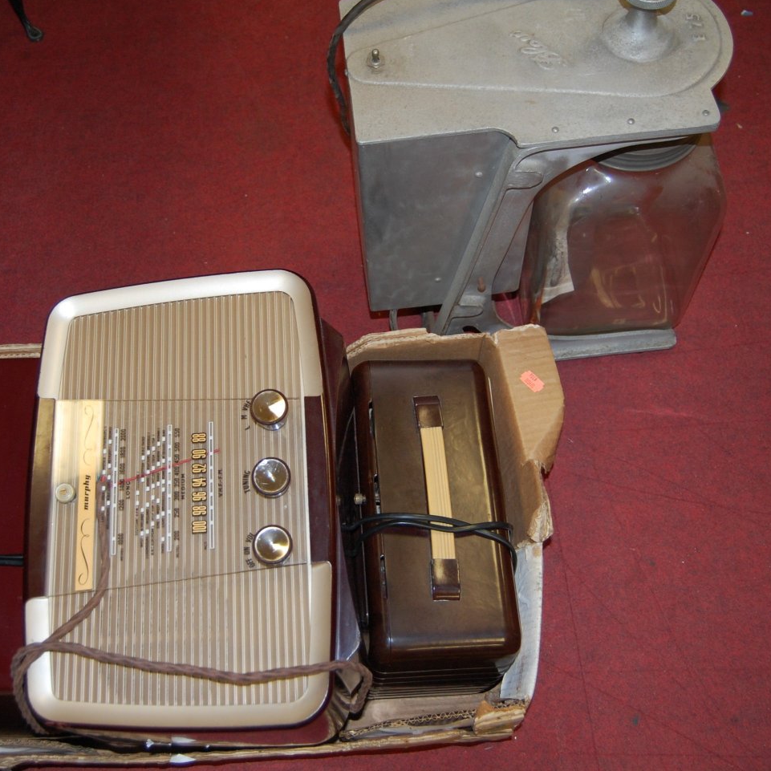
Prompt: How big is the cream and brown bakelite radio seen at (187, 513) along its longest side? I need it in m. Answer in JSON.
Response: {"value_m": 0.5}

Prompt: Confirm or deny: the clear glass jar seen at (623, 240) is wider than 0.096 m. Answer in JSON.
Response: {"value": true}

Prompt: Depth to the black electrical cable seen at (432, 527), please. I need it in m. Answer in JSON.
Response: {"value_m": 1.4}

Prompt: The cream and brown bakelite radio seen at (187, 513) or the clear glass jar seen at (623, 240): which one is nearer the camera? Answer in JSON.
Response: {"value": "cream and brown bakelite radio"}

